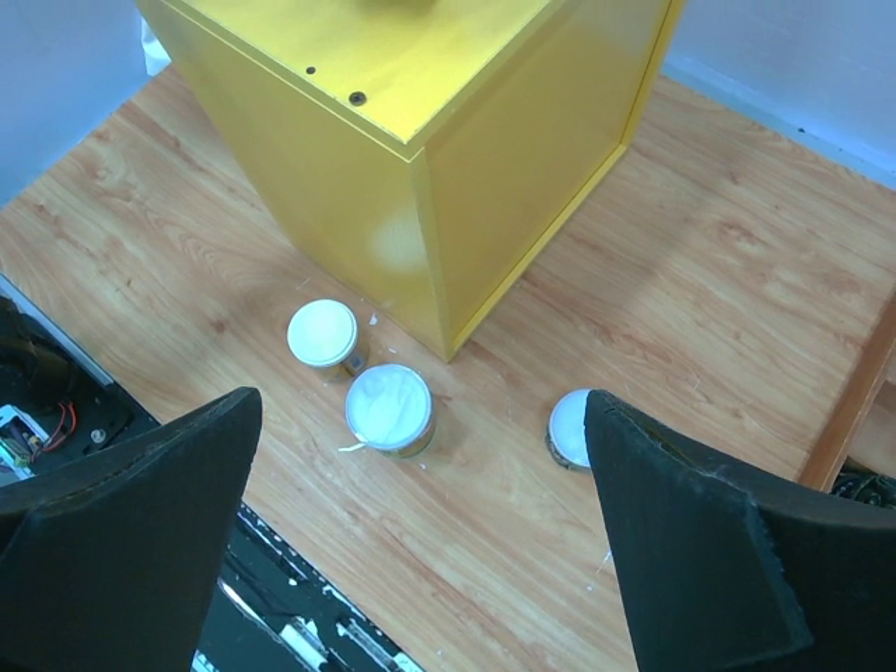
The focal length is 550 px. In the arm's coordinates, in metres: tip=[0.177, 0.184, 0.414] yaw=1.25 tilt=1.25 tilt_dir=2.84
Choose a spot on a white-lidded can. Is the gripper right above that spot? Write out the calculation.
White-lidded can: at (389, 412)
Going straight down, the gripper lands at: (461, 509)
Error right in the image ≈ -0.059 m
Error up in the image ≈ 0.075 m
Image right, in the arm's axes = (cos(yaw), sin(yaw)) = (cos(1.25), sin(1.25)) = (0.315, 0.949)
Image up, in the arm's axes = (-sin(yaw), cos(yaw)) = (-0.949, 0.315)
Move = error right × image right + error up × image up = -0.059 × (0.315, 0.949) + 0.075 × (-0.949, 0.315) = (-0.090, -0.032) m
Target = tip + move = (0.177, 0.184) + (-0.090, -0.032) = (0.087, 0.152) m
Length of the move = √((-0.090)² + (-0.032)²) = 0.096 m
Lined up (within 0.02 m)? 0.096 ≥ 0.02, so no
